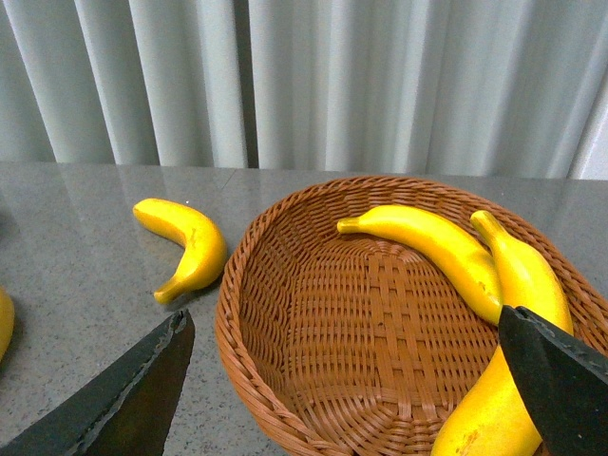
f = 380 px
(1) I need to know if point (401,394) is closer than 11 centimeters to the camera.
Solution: no
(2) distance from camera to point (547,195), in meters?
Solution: 0.551 meters
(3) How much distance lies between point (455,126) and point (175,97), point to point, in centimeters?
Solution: 45.7 centimeters
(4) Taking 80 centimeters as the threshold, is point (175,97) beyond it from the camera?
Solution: no
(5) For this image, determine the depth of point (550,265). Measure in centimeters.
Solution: 28.3 centimeters
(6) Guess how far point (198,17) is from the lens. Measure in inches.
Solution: 21.8 inches
